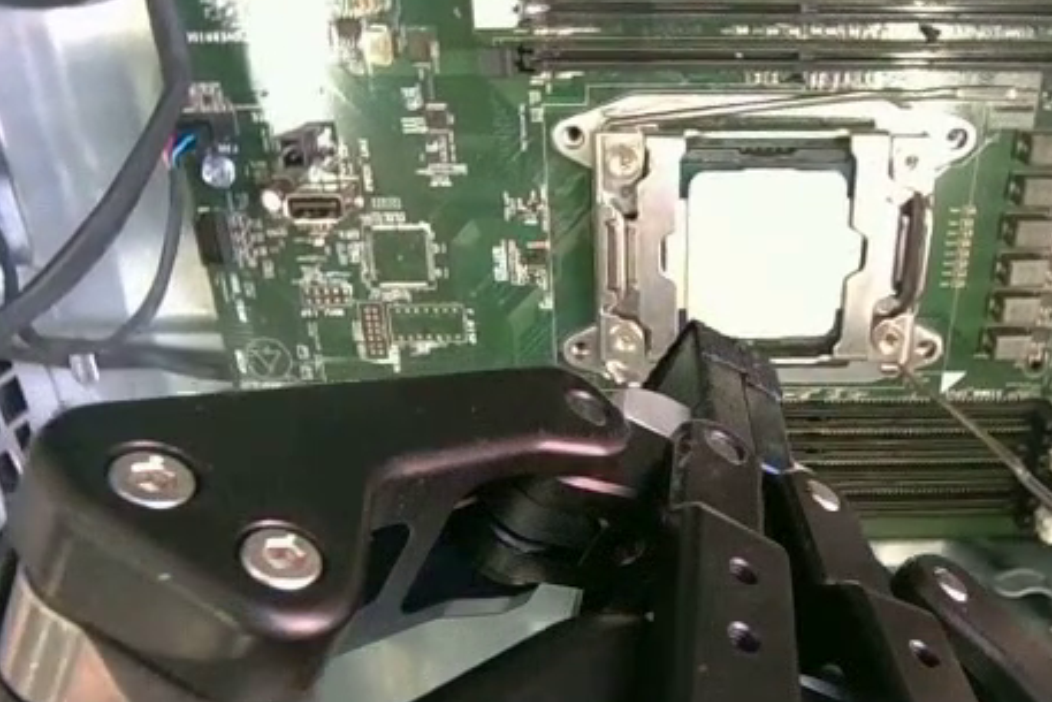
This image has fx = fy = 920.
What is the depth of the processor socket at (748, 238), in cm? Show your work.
True span ~ 8.5 cm
Edge pixels: (595, 238), (928, 238)
Apparent span = 928 - 595 = 333 px
Depth = focal length * true span / apparent span = 920 * 8.5 / 333 = 23.5 cm
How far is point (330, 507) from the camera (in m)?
0.080
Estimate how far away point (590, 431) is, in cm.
11.4
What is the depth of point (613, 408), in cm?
12.1
